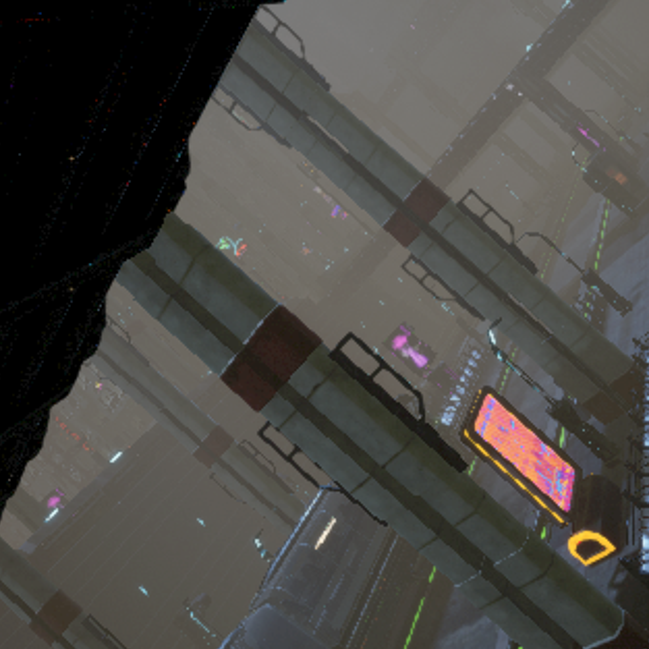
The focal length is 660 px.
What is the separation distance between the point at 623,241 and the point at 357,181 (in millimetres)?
23366

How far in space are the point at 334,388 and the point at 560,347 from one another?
467 inches

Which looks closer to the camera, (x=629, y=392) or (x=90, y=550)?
(x=629, y=392)

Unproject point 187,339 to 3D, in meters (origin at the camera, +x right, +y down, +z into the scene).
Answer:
(-2.87, 0.33, 13.72)

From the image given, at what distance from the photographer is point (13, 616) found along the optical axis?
108 ft

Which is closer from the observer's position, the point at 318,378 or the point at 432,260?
the point at 318,378

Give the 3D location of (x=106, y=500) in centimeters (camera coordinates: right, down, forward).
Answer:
(-1339, 1085, 4005)

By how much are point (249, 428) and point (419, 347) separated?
14.6 m

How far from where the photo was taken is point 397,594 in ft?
80.2

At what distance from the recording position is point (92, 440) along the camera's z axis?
218 feet

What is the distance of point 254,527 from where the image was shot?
44.2m

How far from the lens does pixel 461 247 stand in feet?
71.9

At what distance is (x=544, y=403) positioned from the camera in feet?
108

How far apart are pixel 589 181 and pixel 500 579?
35184mm

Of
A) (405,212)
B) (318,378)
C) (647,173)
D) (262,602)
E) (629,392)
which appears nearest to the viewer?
(318,378)

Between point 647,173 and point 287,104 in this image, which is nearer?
point 287,104

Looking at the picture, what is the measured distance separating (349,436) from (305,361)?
176 cm

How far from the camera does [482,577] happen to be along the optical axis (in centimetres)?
1328

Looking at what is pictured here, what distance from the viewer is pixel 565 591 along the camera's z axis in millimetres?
12604

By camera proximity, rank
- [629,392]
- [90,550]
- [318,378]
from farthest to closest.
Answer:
[90,550] > [629,392] > [318,378]

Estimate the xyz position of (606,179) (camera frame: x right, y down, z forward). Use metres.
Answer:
(17.68, -9.05, 42.40)

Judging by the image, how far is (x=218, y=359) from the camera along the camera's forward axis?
13617 mm

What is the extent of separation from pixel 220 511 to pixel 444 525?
3268 centimetres
